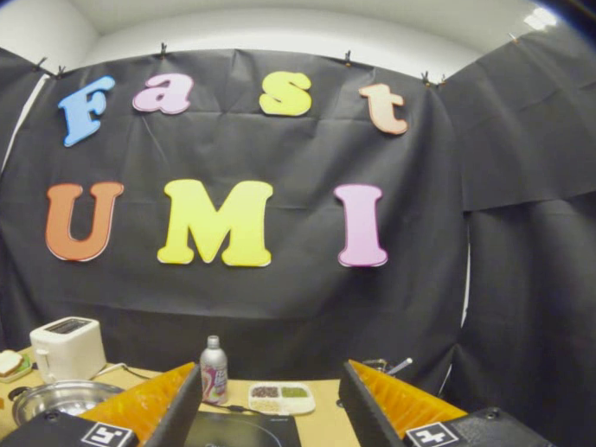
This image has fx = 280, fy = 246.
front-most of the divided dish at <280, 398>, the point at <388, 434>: The point at <388, 434>
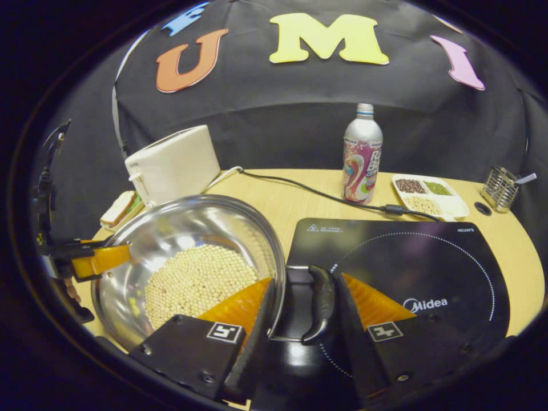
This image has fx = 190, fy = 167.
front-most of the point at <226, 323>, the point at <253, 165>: The point at <226, 323>
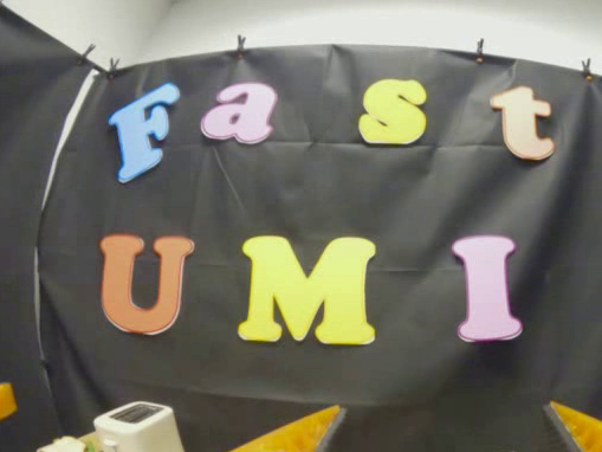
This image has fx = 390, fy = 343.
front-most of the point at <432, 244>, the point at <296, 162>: The point at <432, 244>
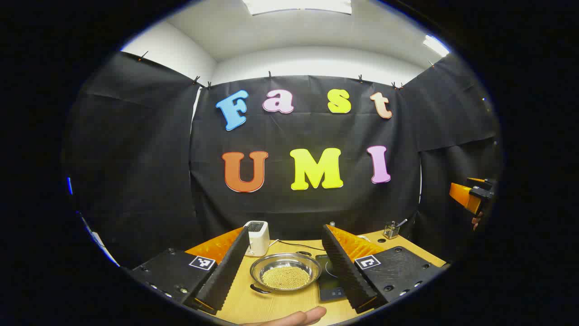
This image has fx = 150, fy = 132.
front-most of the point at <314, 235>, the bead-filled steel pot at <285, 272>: The bead-filled steel pot at <285, 272>
